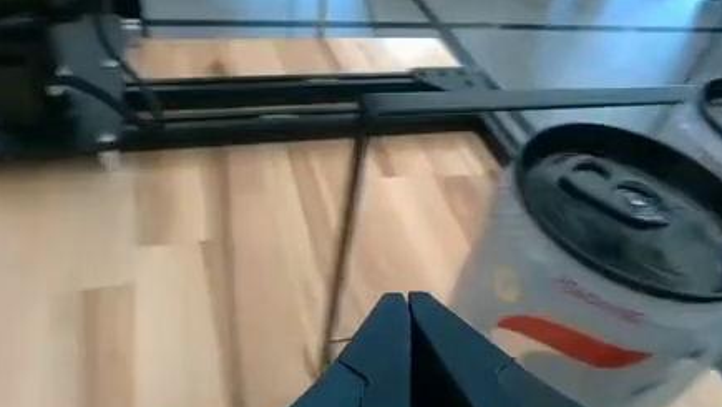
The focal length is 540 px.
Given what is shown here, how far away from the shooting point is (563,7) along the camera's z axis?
125.15 inches

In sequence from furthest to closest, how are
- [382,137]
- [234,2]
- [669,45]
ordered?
[669,45]
[234,2]
[382,137]

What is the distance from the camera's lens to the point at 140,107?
432mm

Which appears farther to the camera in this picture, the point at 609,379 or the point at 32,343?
the point at 32,343

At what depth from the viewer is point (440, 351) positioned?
78 millimetres

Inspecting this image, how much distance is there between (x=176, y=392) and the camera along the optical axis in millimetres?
276

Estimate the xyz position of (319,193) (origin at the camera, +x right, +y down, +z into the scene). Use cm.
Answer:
(-3.1, -0.7, 40.7)

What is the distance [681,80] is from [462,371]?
3093 millimetres

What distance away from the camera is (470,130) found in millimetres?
500

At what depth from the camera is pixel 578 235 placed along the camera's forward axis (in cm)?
11.1

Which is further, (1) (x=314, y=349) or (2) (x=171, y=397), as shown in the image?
(1) (x=314, y=349)

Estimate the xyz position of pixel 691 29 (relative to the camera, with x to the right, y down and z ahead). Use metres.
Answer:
(1.961, -1.032, 3.213)

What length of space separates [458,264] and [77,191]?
26.9cm

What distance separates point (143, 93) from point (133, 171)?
0.258 ft

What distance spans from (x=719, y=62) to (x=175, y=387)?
3426 millimetres

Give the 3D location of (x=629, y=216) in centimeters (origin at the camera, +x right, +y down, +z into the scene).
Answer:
(5.6, 0.3, 11.2)

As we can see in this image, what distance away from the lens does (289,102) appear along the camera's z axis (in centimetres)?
46.9

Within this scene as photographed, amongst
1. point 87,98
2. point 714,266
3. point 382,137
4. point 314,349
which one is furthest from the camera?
point 382,137

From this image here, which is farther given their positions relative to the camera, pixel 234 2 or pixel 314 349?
pixel 234 2

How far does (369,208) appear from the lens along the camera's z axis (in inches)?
15.83

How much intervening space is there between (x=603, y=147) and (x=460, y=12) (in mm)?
2999

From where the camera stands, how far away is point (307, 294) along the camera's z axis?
33.5 cm

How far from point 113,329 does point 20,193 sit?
13.9cm
